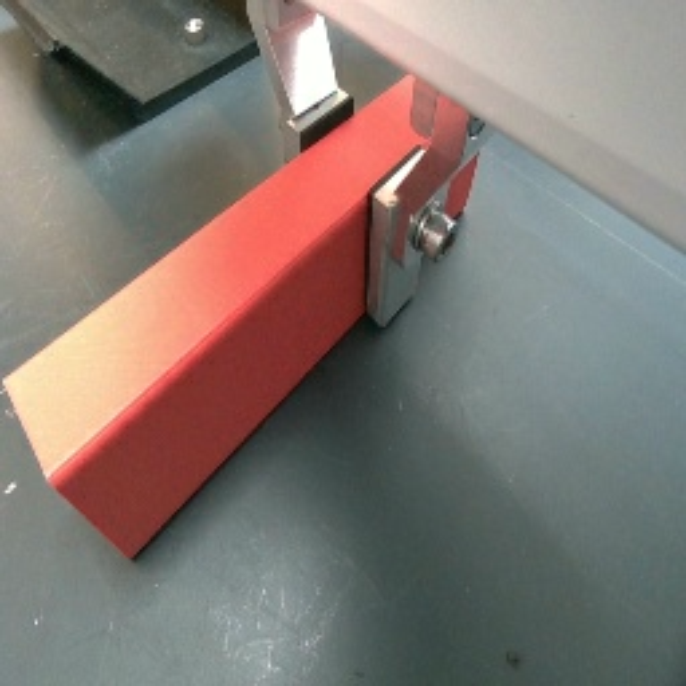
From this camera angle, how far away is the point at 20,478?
119 millimetres

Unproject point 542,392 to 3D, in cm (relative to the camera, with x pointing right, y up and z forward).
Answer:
(6.6, -1.2, 13.2)

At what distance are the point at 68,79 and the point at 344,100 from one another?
6.49 inches

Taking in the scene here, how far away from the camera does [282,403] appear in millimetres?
130

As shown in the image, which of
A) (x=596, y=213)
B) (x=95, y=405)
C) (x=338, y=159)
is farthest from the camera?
(x=596, y=213)

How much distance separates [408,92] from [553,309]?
0.079 metres

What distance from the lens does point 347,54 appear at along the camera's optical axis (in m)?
0.230

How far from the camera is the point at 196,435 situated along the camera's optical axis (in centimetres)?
11.4

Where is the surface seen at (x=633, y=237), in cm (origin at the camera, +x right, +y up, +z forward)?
(11.9, 3.2, 16.5)

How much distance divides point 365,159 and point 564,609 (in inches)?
4.33

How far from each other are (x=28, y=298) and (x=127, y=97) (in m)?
0.085

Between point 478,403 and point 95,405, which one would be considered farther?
point 478,403

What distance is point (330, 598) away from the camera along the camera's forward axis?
105 mm

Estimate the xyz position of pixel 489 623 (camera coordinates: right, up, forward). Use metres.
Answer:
(0.038, -0.052, 0.102)

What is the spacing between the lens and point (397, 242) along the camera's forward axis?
0.423 ft

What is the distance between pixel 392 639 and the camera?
3.96 inches

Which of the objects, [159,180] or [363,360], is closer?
[363,360]

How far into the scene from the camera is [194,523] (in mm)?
113

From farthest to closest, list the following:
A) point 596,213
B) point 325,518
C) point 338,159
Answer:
point 596,213, point 338,159, point 325,518

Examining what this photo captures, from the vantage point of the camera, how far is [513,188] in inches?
7.00

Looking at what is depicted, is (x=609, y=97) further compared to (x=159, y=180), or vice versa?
(x=159, y=180)

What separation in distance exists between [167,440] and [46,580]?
0.041m

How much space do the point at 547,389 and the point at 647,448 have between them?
2.9cm
